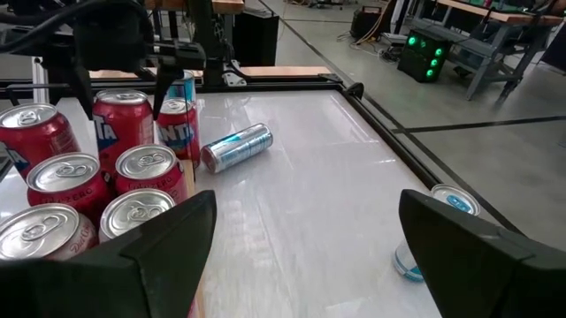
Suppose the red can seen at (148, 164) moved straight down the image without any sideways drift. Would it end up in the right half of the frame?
No.

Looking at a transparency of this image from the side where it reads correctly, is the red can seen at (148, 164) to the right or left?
Left.

